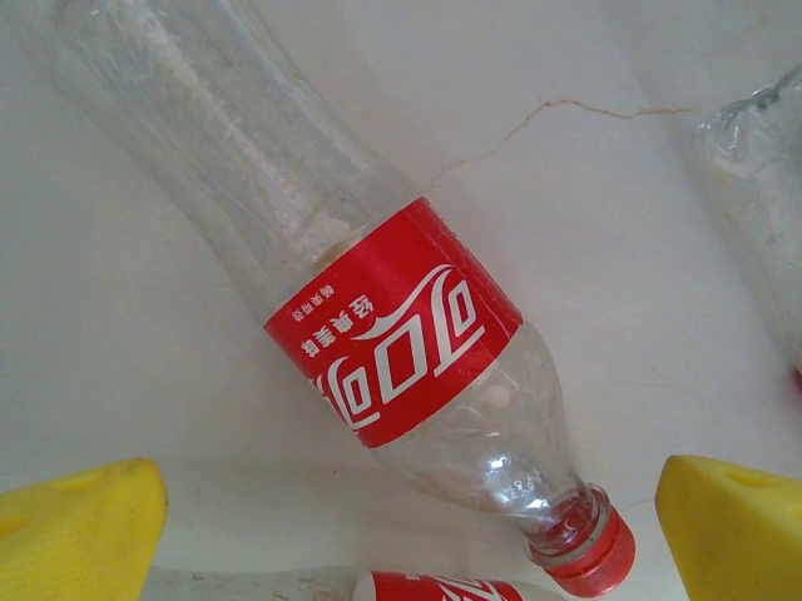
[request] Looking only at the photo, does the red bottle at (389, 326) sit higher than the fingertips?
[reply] yes
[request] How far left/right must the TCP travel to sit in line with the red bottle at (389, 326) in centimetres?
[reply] 0.5 cm to the left
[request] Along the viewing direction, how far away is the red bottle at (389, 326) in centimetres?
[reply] 12.1 cm
